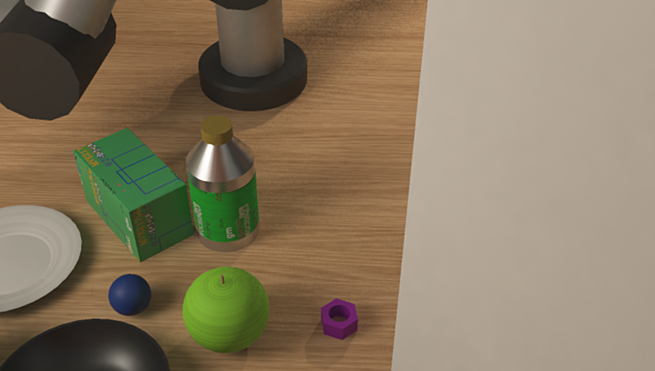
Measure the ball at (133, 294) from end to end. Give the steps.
Real size ≈ 3.9 cm
Opposite edges: (108, 294), (151, 294)
Apparent size = 151 - 108 = 43 px
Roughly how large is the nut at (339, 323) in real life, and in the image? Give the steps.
Real size ≈ 3.7 cm
Opposite edges: (339, 299), (339, 338)
Apparent size = 338 - 299 = 39 px
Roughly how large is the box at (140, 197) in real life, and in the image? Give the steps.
Real size ≈ 14.0 cm
Opposite edges: (92, 142), (179, 242)
Apparent size = √((179 - 92)² + (242 - 142)²) = 133 px
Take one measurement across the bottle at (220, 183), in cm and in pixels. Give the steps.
Real size ≈ 6.5 cm
Opposite edges: (189, 186), (256, 181)
Apparent size = √((256 - 189)² + (186 - 181)²) = 67 px
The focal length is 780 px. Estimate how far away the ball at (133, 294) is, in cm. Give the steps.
Depth = focal length × real size / apparent size = 780 × 3.9 / 43 = 70.7 cm
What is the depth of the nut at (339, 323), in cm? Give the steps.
Depth = focal length × real size / apparent size = 780 × 3.7 / 39 = 74.0 cm
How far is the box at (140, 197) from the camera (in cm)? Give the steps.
Depth = focal length × real size / apparent size = 780 × 14.0 / 133 = 82.1 cm
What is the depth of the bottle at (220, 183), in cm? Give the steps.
Depth = focal length × real size / apparent size = 780 × 6.5 / 67 = 75.7 cm
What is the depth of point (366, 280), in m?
0.784
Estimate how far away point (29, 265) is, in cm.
79.1
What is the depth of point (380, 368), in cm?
70.5
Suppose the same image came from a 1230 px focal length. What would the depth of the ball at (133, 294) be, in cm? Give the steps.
Depth = focal length × real size / apparent size = 1230 × 3.9 / 43 = 111.6 cm
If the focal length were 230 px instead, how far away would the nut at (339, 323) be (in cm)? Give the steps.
Depth = focal length × real size / apparent size = 230 × 3.7 / 39 = 21.8 cm
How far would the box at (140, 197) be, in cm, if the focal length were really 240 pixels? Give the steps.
Depth = focal length × real size / apparent size = 240 × 14.0 / 133 = 25.3 cm
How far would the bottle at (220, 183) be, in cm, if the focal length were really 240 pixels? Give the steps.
Depth = focal length × real size / apparent size = 240 × 6.5 / 67 = 23.3 cm
